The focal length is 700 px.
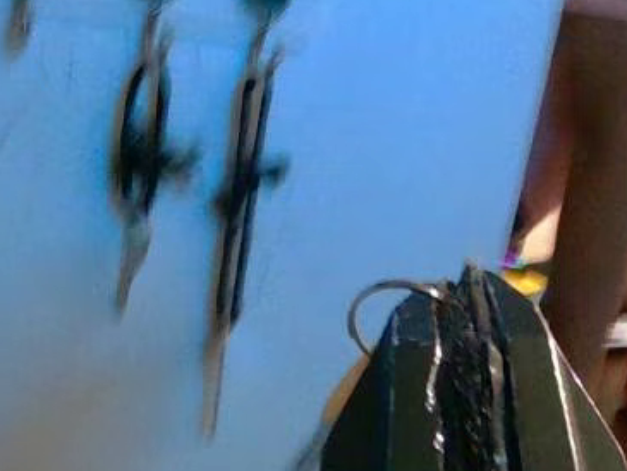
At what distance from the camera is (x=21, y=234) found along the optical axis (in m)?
0.212

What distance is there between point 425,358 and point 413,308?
1.0cm

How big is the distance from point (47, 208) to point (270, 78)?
8.5 cm

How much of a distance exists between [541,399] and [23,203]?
6.80 inches

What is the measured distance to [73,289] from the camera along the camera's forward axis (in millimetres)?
226

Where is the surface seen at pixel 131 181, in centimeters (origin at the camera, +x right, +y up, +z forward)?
(-5.8, 1.7, 22.5)

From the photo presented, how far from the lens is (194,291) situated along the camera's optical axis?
0.252 metres

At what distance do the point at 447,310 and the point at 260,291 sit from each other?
0.584 feet

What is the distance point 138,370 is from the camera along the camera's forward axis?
0.820ft

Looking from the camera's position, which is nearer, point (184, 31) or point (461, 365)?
point (461, 365)

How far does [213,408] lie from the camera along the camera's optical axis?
274 mm

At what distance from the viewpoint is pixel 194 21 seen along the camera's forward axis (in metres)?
0.221

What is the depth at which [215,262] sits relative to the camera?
0.253m

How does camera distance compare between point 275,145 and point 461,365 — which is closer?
point 461,365

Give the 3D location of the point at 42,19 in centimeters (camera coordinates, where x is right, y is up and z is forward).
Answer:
(-7.6, 6.0, 19.6)

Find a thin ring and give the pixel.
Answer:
(385, 298)

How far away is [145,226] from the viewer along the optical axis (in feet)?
0.764
